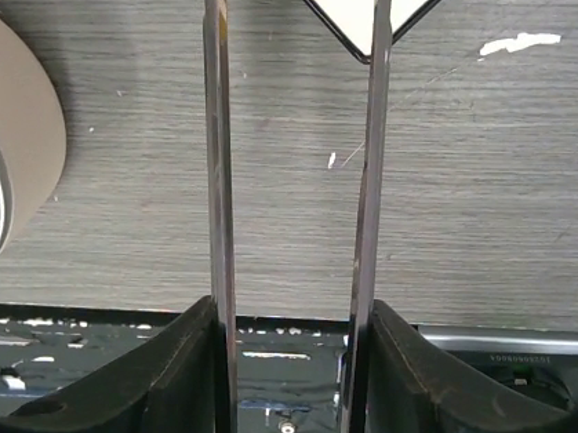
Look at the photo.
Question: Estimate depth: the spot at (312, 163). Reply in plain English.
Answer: The spot at (312, 163) lies at roughly 25.3cm from the camera.

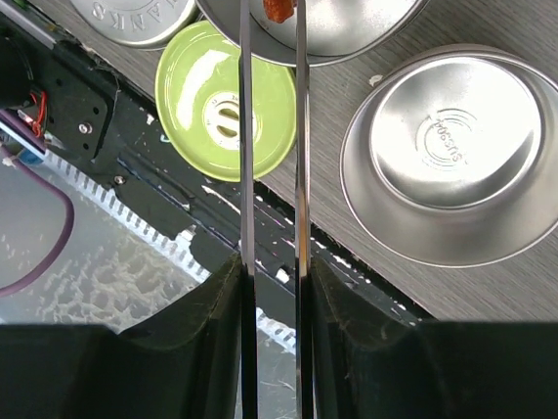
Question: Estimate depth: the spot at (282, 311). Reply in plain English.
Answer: The spot at (282, 311) lies at roughly 36.2cm from the camera.

